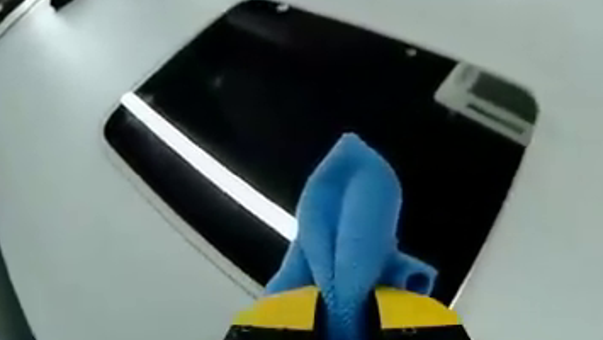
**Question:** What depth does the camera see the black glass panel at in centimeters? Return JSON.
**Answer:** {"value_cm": 20.1}

